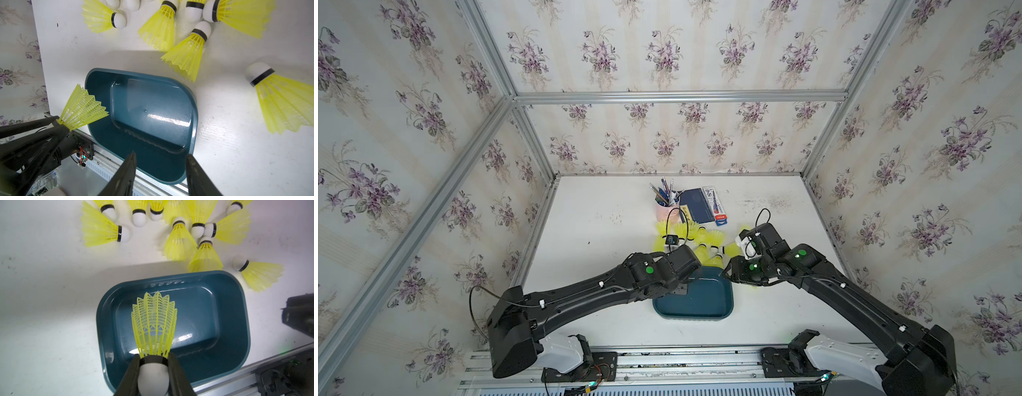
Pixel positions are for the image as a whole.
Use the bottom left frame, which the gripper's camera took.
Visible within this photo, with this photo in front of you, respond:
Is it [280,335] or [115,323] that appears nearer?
[115,323]

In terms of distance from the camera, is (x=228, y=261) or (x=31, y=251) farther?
(x=228, y=261)

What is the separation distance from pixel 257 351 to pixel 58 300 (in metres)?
0.448

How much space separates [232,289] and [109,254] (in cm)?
23.9

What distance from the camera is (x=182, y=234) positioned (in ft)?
0.646

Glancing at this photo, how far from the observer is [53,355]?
0.653ft

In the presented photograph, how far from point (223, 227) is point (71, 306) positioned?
1.107 ft

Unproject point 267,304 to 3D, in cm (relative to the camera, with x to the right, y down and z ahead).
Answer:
(28.0, 1.9, 27.4)

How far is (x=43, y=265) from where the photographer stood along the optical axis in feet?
0.653

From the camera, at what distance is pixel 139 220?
0.683 feet

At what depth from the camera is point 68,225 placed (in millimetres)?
206

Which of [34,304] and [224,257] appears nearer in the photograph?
[34,304]

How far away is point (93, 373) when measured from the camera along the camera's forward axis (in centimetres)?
20.8

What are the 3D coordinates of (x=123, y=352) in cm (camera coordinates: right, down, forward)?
(-6.1, 10.3, 21.4)

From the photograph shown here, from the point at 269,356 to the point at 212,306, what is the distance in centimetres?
20.2

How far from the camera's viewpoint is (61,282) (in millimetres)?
203

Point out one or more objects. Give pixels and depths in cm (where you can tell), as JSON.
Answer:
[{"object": "storage box", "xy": [203, 315], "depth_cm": 24.4}, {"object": "yellow shuttlecock", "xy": [153, 321]}]

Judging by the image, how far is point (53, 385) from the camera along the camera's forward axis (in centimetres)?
19.8
